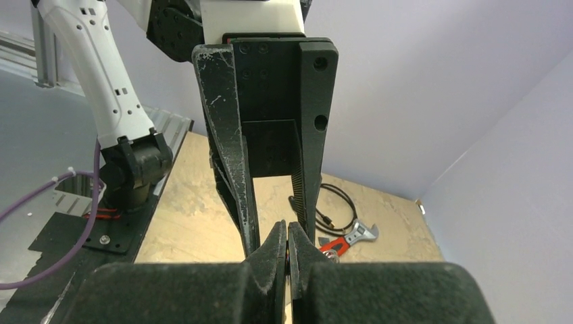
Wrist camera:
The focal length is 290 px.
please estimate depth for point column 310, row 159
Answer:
The distance between the lens and point column 310, row 159 is 0.169 m.
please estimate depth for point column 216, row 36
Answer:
The distance between the lens and point column 216, row 36 is 0.160 m.
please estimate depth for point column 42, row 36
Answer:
The distance between the lens and point column 42, row 36 is 0.581 m.
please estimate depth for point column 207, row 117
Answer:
The distance between the lens and point column 207, row 117 is 0.159 m.
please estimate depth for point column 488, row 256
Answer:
The distance between the lens and point column 488, row 256 is 0.694 m.
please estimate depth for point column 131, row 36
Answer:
The distance between the lens and point column 131, row 36 is 0.613 m.
